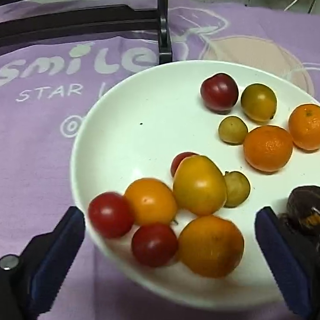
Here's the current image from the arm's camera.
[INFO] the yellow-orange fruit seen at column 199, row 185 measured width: 3.6 centimeters
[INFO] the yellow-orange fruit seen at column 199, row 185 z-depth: 17.0 centimeters
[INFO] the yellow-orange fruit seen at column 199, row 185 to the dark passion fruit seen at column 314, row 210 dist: 7.8 centimeters
